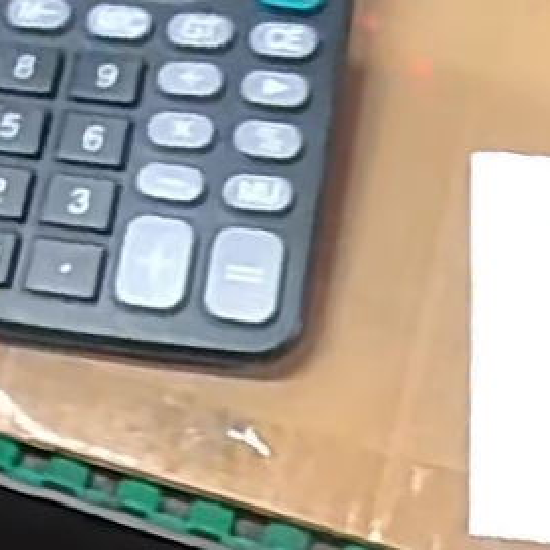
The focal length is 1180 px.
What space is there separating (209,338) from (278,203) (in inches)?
1.43

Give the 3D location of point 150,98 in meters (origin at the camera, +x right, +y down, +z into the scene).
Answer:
(-0.031, -0.044, 0.291)

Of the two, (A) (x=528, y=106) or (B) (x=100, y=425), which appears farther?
(A) (x=528, y=106)

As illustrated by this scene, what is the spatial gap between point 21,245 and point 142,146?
3.8 cm

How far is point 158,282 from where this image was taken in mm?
276

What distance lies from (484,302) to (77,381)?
3.92 inches

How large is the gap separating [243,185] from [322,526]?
80mm

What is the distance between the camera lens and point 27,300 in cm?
27.8

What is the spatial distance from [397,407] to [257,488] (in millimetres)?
37

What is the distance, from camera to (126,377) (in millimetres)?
287

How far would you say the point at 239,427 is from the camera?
0.278m

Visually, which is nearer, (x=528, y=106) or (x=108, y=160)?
(x=108, y=160)

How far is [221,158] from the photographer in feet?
0.938

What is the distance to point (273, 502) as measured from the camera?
0.892 feet

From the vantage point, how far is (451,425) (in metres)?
0.278

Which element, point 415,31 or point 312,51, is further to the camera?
point 415,31

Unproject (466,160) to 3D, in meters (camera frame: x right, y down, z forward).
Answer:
(0.049, -0.030, 0.308)

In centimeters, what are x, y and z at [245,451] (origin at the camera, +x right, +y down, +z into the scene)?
(-0.7, 4.0, 27.6)

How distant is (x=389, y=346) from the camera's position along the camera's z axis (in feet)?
0.936

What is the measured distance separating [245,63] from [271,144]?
23 mm

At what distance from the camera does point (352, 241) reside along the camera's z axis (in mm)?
296
